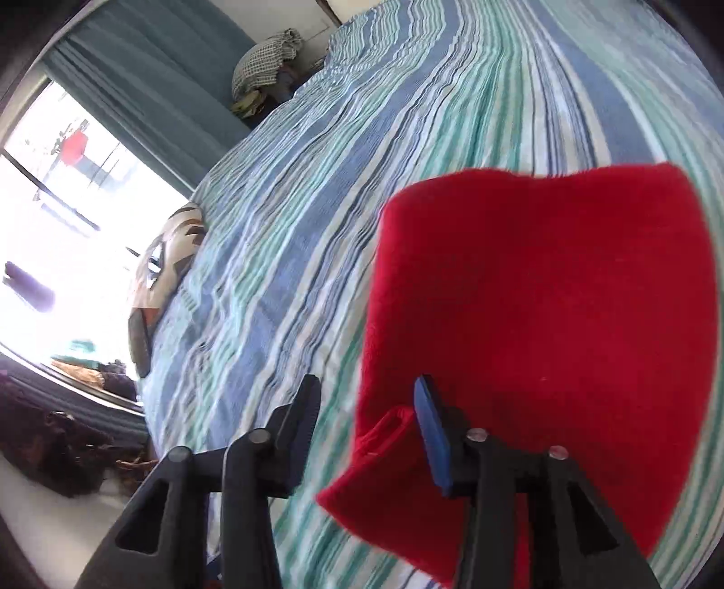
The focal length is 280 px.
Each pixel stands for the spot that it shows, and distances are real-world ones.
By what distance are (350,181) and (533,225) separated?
8.83 inches

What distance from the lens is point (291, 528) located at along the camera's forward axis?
0.519 feet

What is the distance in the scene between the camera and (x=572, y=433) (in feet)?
0.30

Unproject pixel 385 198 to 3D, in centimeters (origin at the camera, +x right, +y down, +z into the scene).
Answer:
(1.9, -11.0, 25.3)

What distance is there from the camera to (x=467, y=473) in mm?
61

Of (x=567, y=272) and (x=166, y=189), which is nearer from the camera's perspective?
(x=567, y=272)

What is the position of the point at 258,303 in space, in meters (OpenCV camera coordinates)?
(-0.116, -0.009, 0.287)

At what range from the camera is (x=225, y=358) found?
287 mm

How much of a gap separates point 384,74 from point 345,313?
2.033 ft

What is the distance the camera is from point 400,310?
133 millimetres

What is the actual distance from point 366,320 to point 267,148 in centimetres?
64.6

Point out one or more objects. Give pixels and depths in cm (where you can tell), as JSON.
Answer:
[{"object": "blue curtain", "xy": [150, 104]}, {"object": "bright window", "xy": [59, 190]}, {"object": "red garment", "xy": [542, 327], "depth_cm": 12.2}]

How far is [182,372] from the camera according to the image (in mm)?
344

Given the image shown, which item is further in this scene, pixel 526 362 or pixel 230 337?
pixel 230 337

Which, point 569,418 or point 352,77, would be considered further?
point 352,77

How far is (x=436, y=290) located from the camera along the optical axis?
135 millimetres

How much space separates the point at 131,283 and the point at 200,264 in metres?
0.40

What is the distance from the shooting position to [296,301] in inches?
10.00
